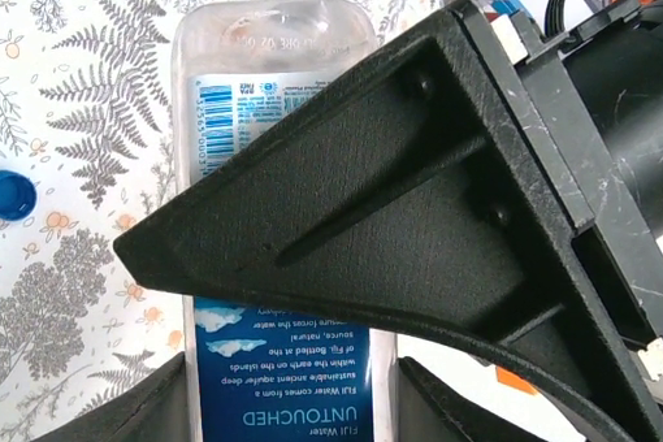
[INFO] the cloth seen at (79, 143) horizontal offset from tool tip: 15.8 cm left
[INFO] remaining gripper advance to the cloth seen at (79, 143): 23.4 cm
